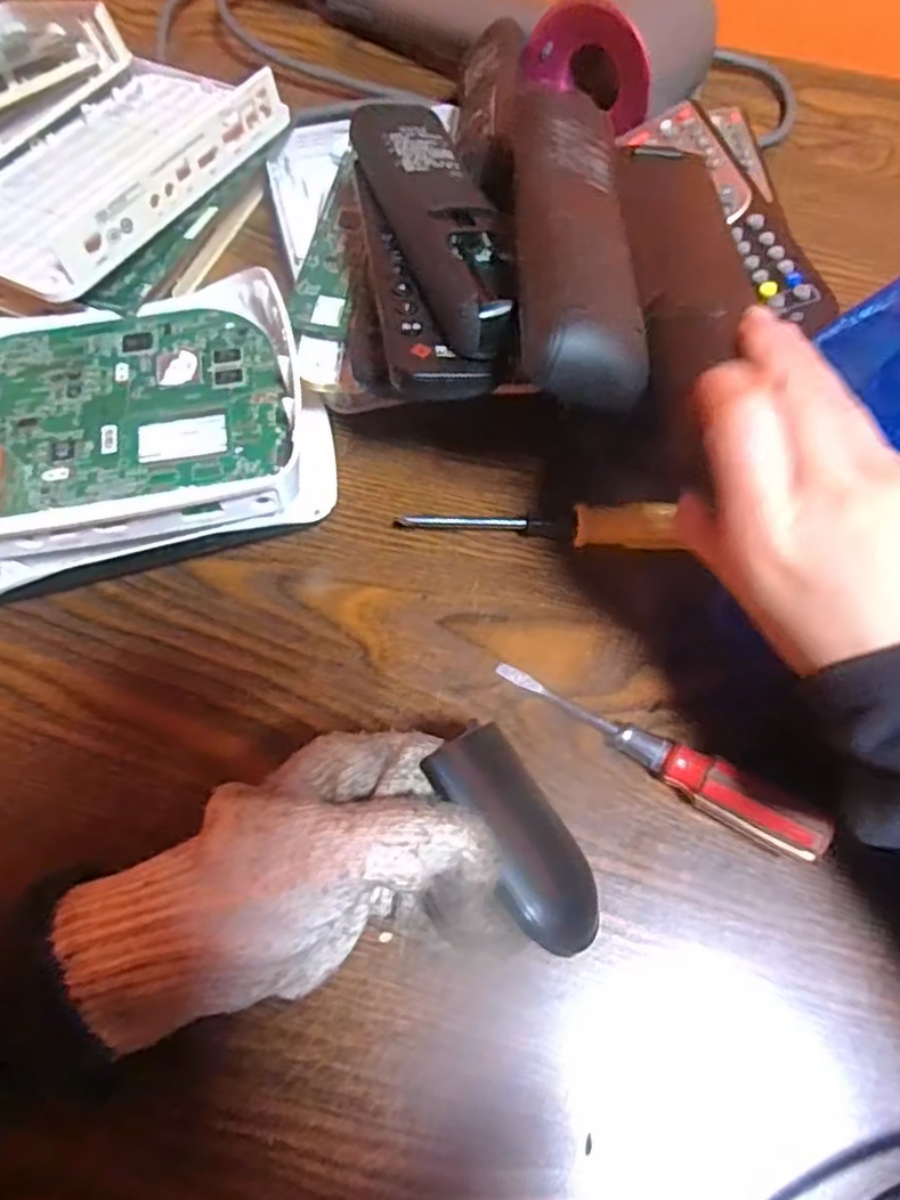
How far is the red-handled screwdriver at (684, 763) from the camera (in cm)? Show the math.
Opposite edges: (498, 664), (826, 850)
Actual span across the view ~ 15.4 cm
Span in pixels = sqrt((826 - 498)**2 + (850 - 664)**2) = 377 px
Focal length ~ 720 px
Depth = focal length * actual span / span in pixels = 720 * 15.4 / 377 = 29.4 cm
